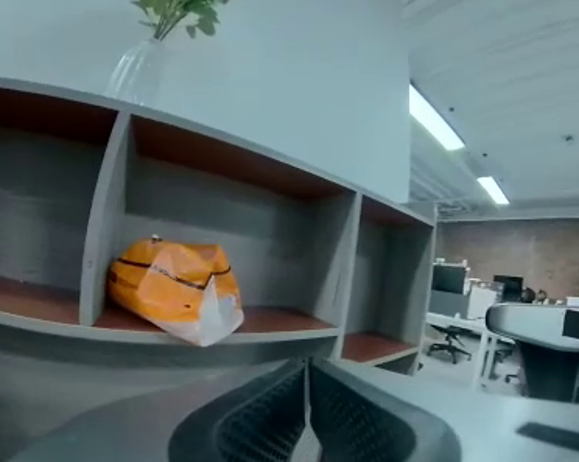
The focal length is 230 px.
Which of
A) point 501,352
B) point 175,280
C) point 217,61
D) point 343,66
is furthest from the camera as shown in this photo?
point 501,352

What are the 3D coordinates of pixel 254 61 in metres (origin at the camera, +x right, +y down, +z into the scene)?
(-0.073, -0.331, 0.405)

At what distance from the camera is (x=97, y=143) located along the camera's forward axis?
25.9 centimetres

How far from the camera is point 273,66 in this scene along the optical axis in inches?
16.75

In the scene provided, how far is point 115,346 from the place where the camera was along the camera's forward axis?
281 mm

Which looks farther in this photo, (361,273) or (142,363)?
(361,273)

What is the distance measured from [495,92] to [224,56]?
2.625m

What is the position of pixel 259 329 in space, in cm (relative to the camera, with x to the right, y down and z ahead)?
(-3.9, 12.3, 28.0)

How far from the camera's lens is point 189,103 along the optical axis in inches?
13.67

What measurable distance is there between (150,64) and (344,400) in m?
0.383

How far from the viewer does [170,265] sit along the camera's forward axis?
0.728 feet

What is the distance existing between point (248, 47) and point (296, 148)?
228 millimetres

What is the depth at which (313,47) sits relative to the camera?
1.574 feet

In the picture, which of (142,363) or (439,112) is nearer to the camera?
(142,363)

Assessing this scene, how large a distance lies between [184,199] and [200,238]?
63 millimetres

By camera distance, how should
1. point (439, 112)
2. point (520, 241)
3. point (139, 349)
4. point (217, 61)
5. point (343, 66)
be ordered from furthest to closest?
point (520, 241)
point (439, 112)
point (343, 66)
point (217, 61)
point (139, 349)

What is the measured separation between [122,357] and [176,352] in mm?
83

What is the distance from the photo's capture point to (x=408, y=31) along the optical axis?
1.365 metres

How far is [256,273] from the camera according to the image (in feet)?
1.301

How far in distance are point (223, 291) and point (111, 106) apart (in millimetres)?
220

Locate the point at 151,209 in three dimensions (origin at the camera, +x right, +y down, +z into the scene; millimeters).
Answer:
(-200, -32, 318)

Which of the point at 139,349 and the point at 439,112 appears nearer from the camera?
the point at 139,349

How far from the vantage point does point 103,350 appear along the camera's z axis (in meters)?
0.271
